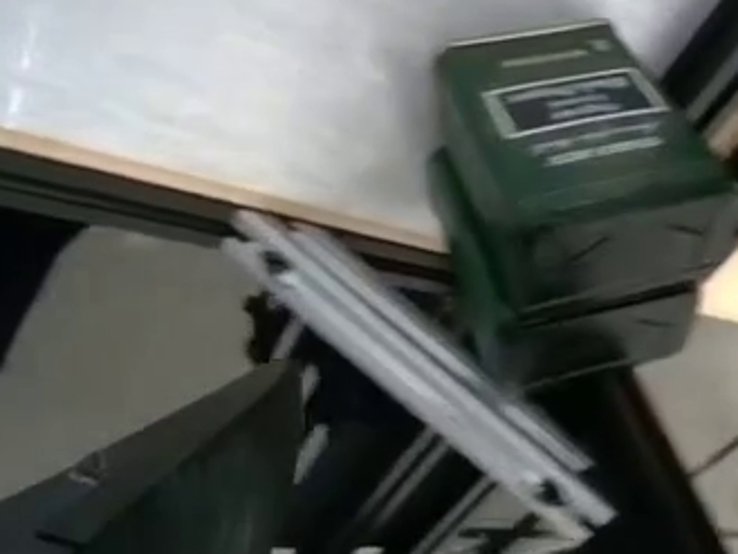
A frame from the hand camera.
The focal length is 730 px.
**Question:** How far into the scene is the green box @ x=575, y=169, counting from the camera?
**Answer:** Its depth is about 0.190 m.

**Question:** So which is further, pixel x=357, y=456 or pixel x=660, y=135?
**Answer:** Pixel x=357, y=456 is further.

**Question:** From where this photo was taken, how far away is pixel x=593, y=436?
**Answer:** Around 0.234 m.

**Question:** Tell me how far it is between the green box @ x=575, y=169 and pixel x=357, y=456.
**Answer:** Approximately 0.230 m.

